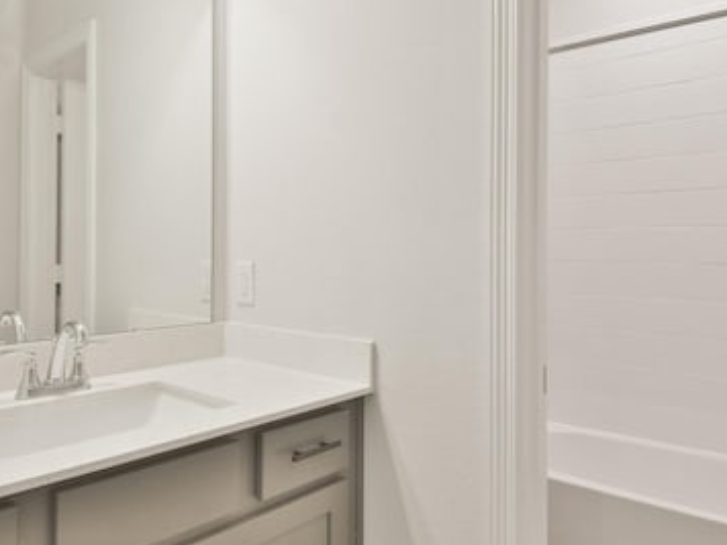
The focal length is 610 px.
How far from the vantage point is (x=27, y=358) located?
1.35m

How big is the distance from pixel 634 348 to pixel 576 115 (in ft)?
3.58

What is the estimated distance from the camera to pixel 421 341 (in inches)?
53.7

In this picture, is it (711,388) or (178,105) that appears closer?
(178,105)

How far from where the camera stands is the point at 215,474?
1.14m

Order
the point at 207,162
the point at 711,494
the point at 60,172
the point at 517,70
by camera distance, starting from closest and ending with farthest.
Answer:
1. the point at 517,70
2. the point at 60,172
3. the point at 207,162
4. the point at 711,494

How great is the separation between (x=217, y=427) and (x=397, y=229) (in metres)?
0.60

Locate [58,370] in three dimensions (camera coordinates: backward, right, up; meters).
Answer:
(-1.36, -0.70, -0.22)

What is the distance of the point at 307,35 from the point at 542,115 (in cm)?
68

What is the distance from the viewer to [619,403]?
2.71 metres

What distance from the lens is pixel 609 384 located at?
2.74 m

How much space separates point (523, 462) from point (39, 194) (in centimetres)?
126

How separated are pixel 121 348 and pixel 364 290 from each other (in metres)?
0.67

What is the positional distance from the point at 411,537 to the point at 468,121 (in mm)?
931

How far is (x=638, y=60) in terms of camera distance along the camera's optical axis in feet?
8.73

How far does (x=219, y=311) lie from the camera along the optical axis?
180 centimetres

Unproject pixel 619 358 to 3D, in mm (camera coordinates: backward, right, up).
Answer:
(-2714, 1123, -377)

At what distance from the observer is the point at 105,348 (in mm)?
1538

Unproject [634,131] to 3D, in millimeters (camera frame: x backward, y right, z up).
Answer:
(-2684, 1173, 613)

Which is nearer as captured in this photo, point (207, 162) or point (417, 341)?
point (417, 341)

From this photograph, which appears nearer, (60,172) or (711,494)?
(60,172)

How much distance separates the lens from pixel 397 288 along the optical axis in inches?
55.4

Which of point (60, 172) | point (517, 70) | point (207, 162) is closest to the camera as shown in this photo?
point (517, 70)
